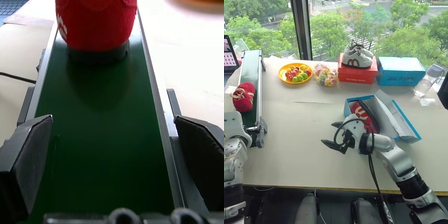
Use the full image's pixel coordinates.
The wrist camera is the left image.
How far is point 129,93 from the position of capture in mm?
124

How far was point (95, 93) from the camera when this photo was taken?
0.408ft

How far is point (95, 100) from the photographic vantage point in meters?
0.12

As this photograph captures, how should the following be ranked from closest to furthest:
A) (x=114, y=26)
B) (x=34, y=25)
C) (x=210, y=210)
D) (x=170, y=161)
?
(x=210, y=210) < (x=170, y=161) < (x=114, y=26) < (x=34, y=25)

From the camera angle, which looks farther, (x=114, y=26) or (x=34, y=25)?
(x=34, y=25)

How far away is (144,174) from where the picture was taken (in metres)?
0.10

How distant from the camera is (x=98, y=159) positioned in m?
0.10

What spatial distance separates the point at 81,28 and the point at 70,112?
0.181ft

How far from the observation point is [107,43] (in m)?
0.13

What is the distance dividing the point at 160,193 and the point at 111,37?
0.10 meters

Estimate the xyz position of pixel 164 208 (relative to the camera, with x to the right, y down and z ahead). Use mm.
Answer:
(24, 44, 86)

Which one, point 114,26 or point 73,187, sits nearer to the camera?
point 73,187

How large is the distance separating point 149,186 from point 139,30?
0.13m

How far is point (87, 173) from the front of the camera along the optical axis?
0.10 m

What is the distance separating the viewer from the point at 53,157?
98mm

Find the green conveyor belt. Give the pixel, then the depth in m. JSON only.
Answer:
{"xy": [99, 140], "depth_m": 0.106}

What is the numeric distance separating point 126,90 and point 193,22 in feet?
0.84

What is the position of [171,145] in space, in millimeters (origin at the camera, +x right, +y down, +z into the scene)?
(32, 18, 102)
